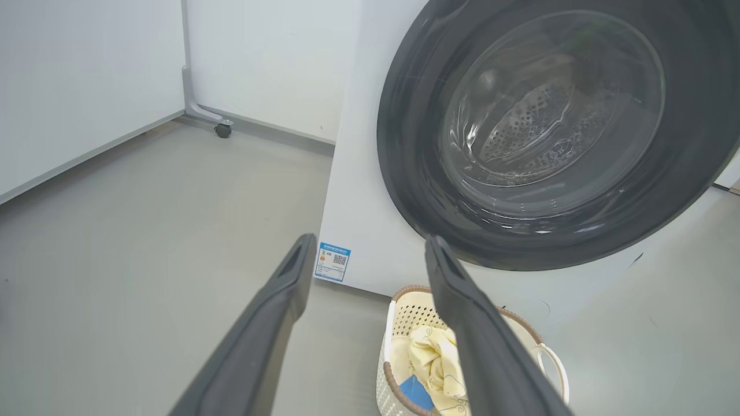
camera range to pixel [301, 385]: 0.481 m
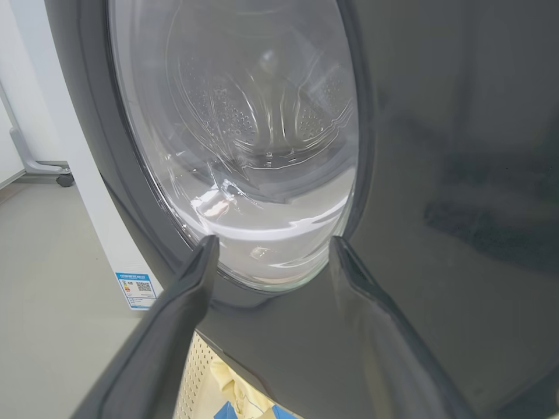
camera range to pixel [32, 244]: 0.788 m
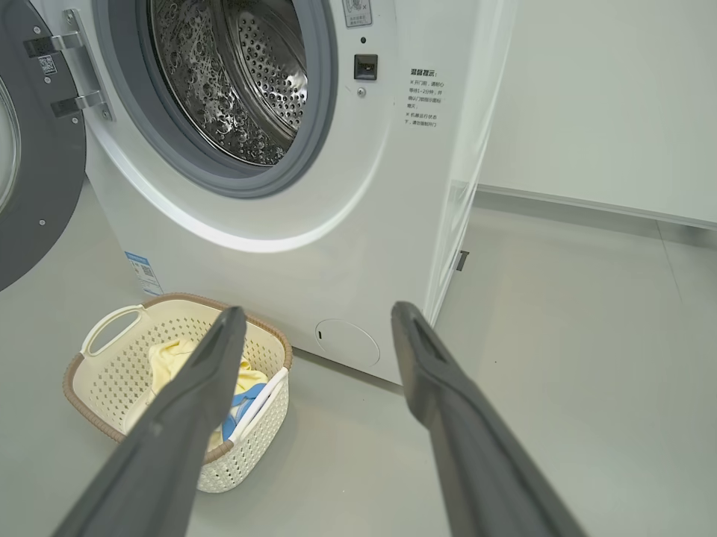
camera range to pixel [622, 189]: 0.909 m
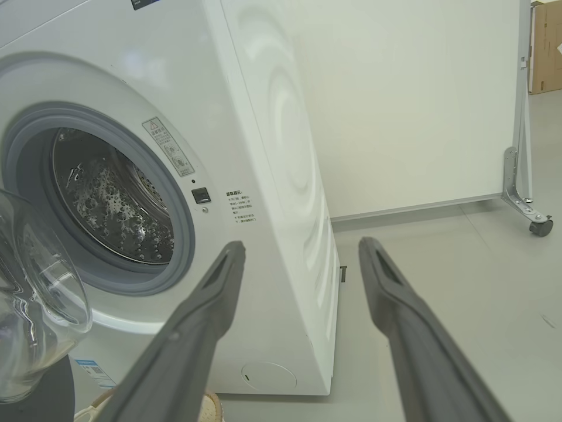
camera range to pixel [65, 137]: 0.534 m
